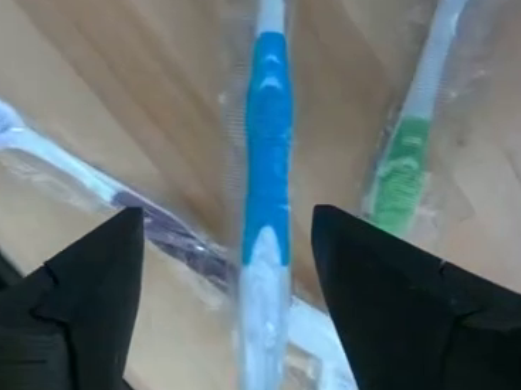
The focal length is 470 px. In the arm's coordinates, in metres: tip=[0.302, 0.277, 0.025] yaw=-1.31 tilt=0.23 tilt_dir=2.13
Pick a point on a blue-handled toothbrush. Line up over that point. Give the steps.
Blue-handled toothbrush: pixel (267, 141)
Where the gripper would land: (245, 206)
Gap right in the image ≈ 0.004 m
Gap up in the image ≈ 0.016 m
Image right, in the arm's axes = (cos(yaw), sin(yaw)) = (cos(-1.31), sin(-1.31)) = (0.258, -0.966)
Image up, in the arm's axes = (-sin(yaw), cos(yaw)) = (0.966, 0.258)
Move = gap right · image right + gap up · image up = 0.004 · (0.258, -0.966) + 0.016 · (0.966, 0.258) = (0.016, 0.000) m
Goal = tip + move = (0.302, 0.277) + (0.016, 0.000) = (0.318, 0.277) m
Distance to move = √(0.016² + 0.000²) = 0.016 m
Lined up before the move (within 0.02 m)? 0.016 < 0.02, so yes
